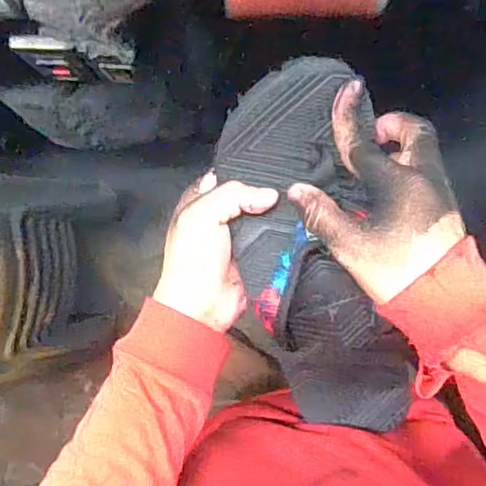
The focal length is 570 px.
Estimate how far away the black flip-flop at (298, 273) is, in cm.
38.5
